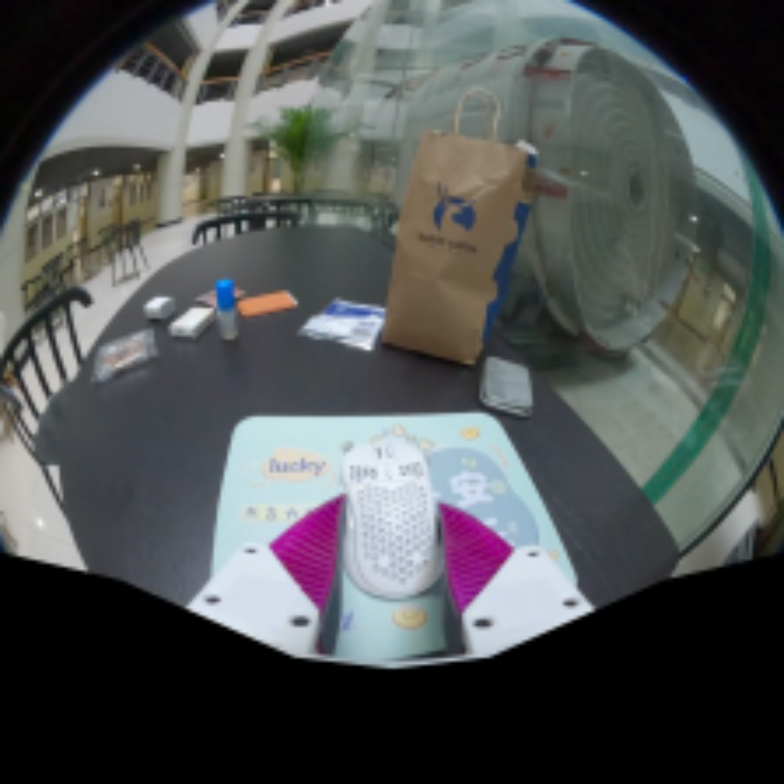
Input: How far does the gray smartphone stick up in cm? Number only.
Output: 1.7
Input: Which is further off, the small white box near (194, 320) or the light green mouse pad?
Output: small white box
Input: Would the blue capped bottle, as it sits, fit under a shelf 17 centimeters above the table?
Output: Yes
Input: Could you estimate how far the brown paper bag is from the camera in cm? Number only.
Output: 28.3
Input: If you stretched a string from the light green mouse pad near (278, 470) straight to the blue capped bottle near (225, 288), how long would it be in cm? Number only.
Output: 25.3
